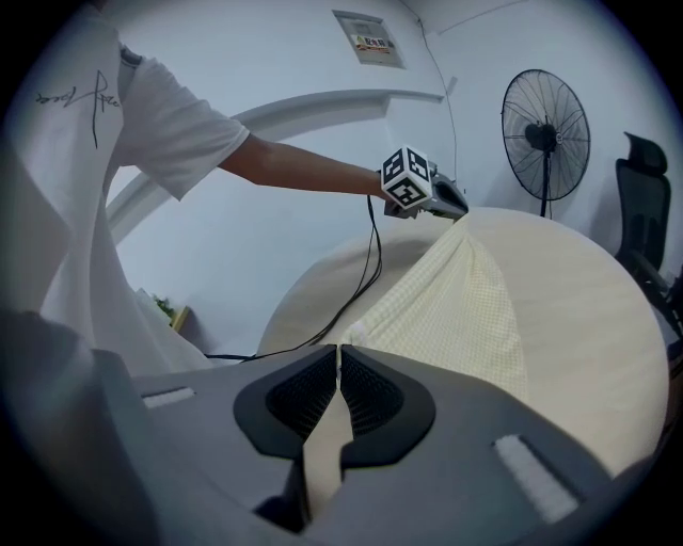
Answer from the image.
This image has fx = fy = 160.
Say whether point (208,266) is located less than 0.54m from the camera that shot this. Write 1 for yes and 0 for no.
0
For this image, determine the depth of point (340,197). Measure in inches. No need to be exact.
Approx. 39in.
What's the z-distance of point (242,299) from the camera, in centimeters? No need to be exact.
Approx. 95cm.
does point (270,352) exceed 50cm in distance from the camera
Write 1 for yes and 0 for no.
0
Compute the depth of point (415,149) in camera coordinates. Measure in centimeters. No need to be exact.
Approx. 24cm.
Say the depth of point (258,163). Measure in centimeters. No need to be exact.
Approx. 25cm.
